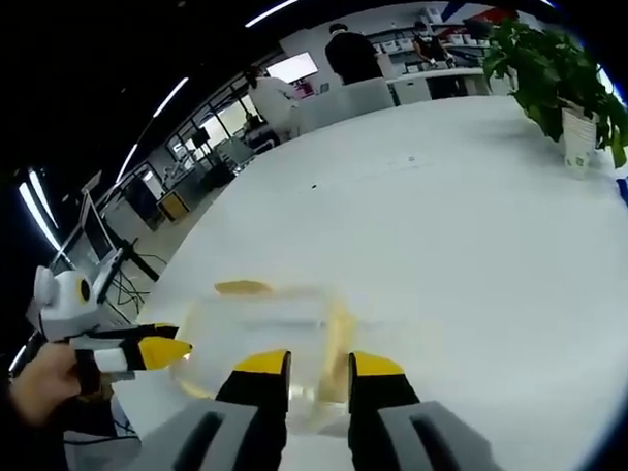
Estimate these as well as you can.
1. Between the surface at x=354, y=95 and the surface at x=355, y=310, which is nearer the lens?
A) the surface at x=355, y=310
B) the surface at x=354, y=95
A
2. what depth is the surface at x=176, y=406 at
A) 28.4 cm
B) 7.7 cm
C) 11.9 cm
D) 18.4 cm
D
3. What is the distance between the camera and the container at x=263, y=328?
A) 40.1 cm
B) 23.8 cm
B
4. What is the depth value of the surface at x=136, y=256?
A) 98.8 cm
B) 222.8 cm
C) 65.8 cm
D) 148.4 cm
C
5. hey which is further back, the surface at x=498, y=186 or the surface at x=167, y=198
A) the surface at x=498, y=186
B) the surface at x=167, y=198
B
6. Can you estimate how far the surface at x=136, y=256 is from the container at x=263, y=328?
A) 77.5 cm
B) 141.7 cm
A
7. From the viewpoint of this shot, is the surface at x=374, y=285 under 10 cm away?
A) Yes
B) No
B
